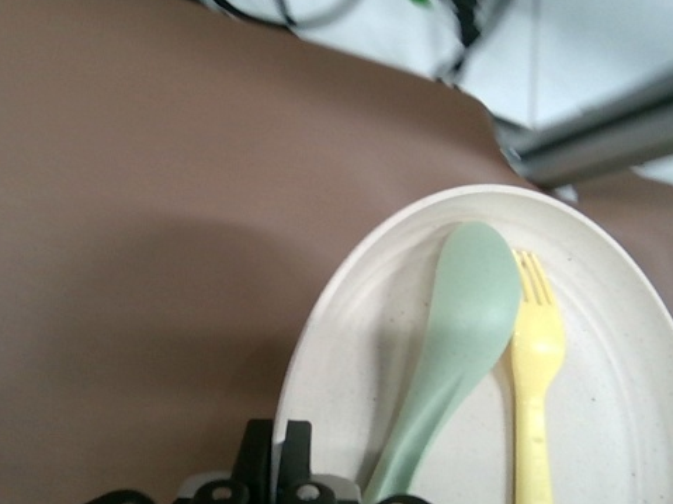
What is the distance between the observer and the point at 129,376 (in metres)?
0.27

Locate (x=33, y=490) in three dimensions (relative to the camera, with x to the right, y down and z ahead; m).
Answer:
(-0.142, 0.112, 0.243)

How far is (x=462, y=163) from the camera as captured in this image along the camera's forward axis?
1.282 ft

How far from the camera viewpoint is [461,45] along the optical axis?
1.337 feet

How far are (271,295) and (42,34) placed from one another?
0.598ft

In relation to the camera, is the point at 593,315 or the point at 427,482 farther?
the point at 593,315

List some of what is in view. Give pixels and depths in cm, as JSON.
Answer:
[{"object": "fork", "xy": [533, 390], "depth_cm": 19.6}, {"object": "plate", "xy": [617, 489], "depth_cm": 19.8}]

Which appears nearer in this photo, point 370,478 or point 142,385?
point 370,478

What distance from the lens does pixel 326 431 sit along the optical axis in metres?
0.17

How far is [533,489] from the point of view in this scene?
187mm

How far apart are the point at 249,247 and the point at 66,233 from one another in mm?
96

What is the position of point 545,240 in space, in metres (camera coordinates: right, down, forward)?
(0.077, -0.004, 0.203)

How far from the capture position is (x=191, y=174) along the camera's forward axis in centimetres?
30.1

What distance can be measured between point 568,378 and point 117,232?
0.22 meters

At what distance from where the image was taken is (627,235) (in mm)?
438

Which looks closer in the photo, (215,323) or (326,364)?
(326,364)

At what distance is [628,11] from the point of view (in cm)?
50.9

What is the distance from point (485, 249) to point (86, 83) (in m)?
0.22
